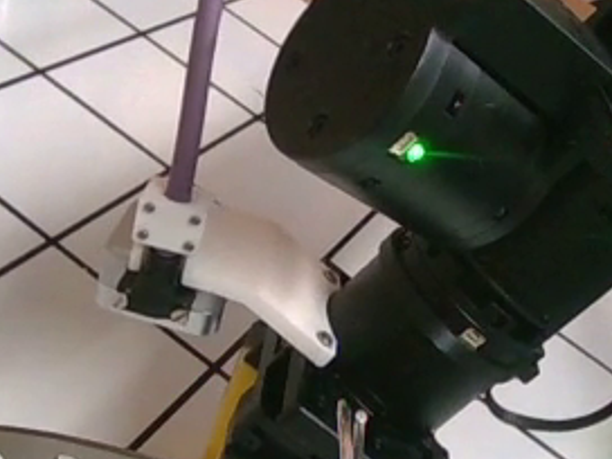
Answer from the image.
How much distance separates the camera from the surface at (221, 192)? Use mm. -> 514 mm
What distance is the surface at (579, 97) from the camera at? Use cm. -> 21.5 cm
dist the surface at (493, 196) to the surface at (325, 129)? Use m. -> 0.046 m
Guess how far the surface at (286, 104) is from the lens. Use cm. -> 22.9 cm
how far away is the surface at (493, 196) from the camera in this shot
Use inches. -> 8.8 in
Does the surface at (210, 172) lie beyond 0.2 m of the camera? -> yes
